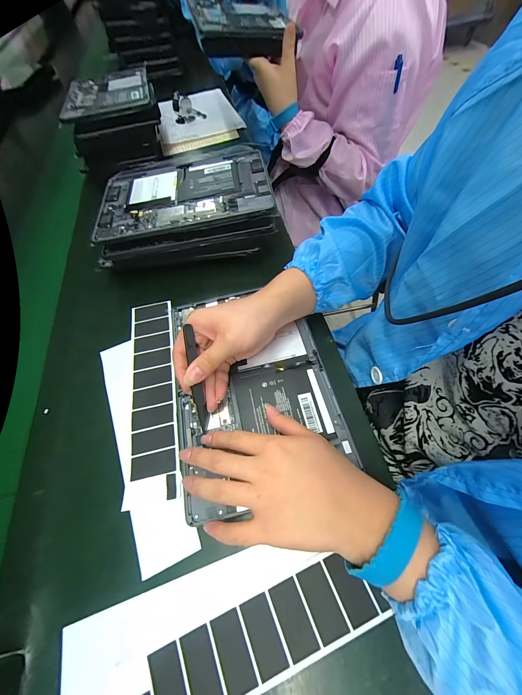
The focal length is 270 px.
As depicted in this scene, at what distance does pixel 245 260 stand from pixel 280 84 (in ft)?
1.190

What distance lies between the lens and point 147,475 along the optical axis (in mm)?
293

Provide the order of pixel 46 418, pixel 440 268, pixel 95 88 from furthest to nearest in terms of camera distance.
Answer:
pixel 95 88 → pixel 46 418 → pixel 440 268

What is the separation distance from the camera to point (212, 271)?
17.45 inches

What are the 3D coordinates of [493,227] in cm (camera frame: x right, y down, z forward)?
(14.7, -7.6, 17.2)

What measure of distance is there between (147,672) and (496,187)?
432mm

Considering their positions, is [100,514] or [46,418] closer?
[100,514]

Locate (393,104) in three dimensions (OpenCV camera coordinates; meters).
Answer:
(0.222, -0.406, 0.456)

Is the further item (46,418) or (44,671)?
(46,418)

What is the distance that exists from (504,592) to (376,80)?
0.634 m

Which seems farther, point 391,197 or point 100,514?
point 391,197

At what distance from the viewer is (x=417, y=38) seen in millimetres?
408

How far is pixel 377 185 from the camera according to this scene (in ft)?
1.025

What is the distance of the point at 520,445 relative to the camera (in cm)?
19.9

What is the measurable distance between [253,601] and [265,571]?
0.022 m

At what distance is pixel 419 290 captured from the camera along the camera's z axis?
8.89 inches

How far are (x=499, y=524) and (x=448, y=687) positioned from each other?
102 millimetres

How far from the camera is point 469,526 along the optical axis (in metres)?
0.245

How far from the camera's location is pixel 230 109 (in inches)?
29.94

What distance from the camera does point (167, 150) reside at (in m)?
0.669

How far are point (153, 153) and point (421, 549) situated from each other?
772 mm

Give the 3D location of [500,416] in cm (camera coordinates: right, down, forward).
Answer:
(18.5, 5.4, 21.1)

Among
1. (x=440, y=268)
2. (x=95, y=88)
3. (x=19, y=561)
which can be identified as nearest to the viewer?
(x=440, y=268)
